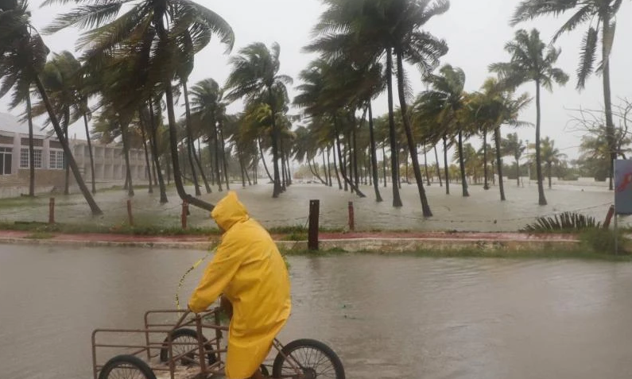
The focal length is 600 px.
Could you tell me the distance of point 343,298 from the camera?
8794mm

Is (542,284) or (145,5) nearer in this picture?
(542,284)

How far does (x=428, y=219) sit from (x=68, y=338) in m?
18.0

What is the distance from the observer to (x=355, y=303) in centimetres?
846

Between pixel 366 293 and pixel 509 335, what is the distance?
2.87m

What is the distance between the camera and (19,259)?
1300 centimetres

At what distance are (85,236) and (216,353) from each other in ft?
45.7

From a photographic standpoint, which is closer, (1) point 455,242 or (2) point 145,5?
(1) point 455,242

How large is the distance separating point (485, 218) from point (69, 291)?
18.7 metres

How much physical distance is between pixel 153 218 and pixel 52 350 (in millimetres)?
17163

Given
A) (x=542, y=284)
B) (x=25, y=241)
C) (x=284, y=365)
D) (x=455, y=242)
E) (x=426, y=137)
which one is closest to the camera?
(x=284, y=365)

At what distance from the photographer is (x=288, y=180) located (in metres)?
66.3

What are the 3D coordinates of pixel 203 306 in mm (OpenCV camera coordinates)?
(-770, 796, 4072)

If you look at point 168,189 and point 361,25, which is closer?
point 361,25

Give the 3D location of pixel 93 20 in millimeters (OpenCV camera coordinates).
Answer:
(-6516, -4957, 17288)

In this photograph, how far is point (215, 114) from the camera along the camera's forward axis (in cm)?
4425

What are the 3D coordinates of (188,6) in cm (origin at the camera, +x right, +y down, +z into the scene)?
(-370, -532, 1725)

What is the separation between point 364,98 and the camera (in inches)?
1126

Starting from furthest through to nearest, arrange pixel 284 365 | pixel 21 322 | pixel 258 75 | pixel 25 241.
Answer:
pixel 258 75 → pixel 25 241 → pixel 21 322 → pixel 284 365

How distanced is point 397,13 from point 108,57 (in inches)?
457

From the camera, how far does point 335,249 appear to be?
45.3ft

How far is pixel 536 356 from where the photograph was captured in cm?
580

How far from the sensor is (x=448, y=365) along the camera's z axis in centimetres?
559
